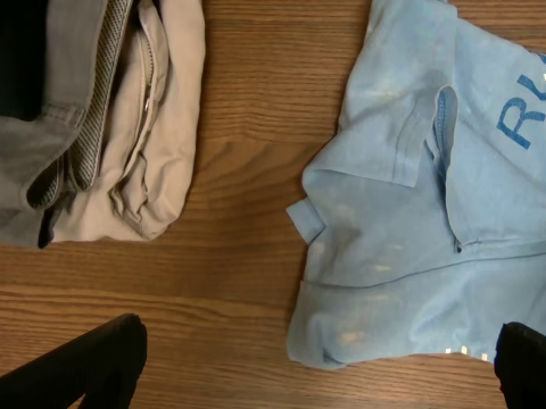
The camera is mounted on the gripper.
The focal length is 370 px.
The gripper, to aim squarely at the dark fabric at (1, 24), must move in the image up.
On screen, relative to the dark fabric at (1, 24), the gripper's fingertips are lower.
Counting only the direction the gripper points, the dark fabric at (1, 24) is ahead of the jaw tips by 12 cm.
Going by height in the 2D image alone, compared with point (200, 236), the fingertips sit lower.
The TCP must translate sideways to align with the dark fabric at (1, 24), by 15 cm to the left.
